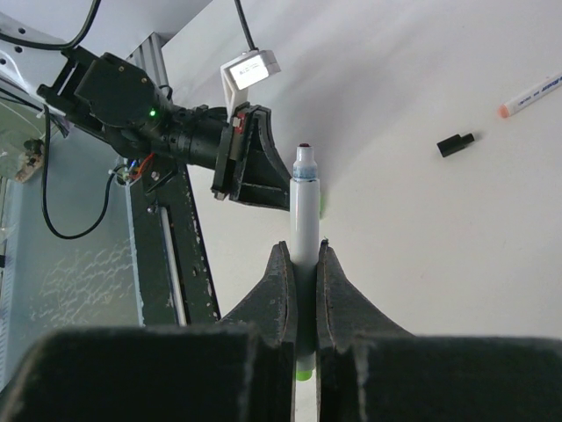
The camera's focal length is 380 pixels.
The z-distance from the camera to pixel (490, 154) is 340 mm.
The camera is separated from pixel (110, 21) by 797 mm.
The range from the camera to pixel (493, 43) is 376 mm.
The distance between the camera and pixel (315, 141) comes out to 469 mm.
The image puts pixel (535, 304) at a depth of 281 mm.
